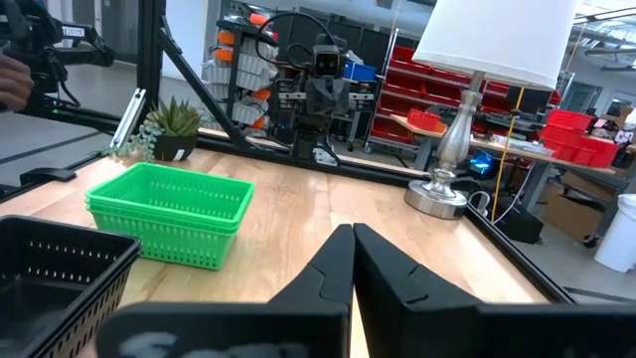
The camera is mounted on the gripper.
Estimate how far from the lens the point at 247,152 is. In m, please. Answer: 0.732 m
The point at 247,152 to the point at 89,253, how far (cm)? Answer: 48.0 cm
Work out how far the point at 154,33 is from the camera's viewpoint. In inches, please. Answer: 25.1 in
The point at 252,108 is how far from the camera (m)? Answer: 2.927 m
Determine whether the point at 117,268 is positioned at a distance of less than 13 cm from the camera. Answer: no
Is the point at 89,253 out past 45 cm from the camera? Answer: no
